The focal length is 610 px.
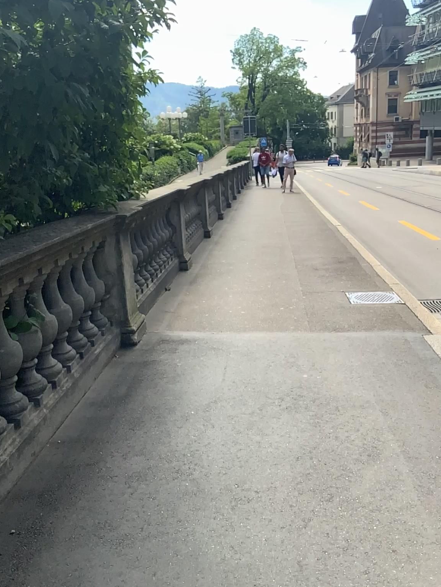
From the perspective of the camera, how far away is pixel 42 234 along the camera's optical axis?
128 inches

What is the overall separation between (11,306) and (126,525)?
124 centimetres

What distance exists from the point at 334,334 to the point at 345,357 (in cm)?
52

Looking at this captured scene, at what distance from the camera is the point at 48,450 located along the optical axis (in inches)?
121

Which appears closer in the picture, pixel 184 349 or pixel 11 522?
pixel 11 522

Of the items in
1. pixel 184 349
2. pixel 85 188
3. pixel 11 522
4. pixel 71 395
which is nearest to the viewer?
pixel 11 522

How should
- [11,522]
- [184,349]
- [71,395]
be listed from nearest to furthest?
[11,522] < [71,395] < [184,349]

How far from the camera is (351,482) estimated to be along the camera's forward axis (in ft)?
9.13

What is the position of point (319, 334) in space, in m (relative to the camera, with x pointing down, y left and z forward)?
(0.33, -0.79, 4.88)

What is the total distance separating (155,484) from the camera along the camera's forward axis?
280 cm

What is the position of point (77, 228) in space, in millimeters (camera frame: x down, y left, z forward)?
(-387, 851, 3681)

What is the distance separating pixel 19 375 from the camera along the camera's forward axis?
119 inches

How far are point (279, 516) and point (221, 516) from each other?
0.24 m

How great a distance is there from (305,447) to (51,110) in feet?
6.74

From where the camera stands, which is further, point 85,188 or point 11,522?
point 85,188

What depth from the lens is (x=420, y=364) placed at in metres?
4.23

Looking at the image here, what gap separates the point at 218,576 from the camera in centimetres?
219

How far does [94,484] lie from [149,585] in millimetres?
739

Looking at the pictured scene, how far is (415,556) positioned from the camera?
7.42 ft

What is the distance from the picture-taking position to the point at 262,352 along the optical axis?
4.54 m

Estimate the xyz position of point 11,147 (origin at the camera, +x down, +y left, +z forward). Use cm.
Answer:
(-67, 97, 286)

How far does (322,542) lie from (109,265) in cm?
271
